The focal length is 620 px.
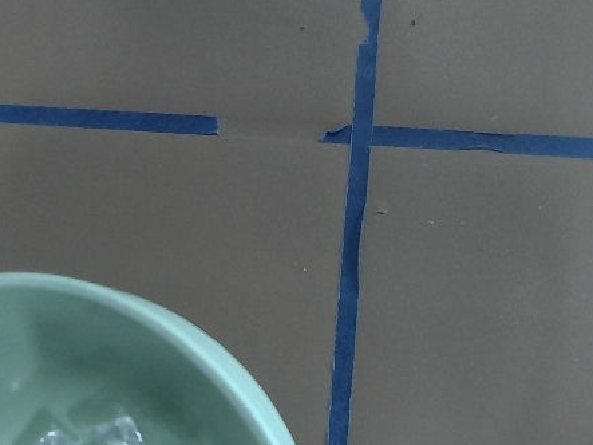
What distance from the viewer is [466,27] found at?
12.08 inches

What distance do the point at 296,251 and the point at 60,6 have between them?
17.9 centimetres

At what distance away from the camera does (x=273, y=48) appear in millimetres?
311

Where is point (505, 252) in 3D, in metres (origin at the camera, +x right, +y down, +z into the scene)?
(0.099, 0.014, 0.301)

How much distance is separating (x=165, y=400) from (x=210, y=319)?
0.107 m

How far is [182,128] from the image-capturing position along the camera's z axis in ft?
1.021

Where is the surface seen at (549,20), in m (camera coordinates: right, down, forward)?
(0.123, -0.098, 0.305)

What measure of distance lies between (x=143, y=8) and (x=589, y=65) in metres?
0.223

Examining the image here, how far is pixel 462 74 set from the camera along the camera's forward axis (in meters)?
0.306

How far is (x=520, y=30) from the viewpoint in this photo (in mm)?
305

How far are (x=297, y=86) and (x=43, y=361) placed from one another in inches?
7.11

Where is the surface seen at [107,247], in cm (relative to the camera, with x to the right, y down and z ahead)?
(-9.6, 1.3, 31.0)

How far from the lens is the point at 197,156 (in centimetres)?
31.0

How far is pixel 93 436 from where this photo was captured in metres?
0.195

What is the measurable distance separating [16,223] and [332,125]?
0.170 meters

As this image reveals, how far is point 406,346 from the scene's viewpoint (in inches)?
11.84

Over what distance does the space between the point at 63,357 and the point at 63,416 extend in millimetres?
19

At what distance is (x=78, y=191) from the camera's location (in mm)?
312
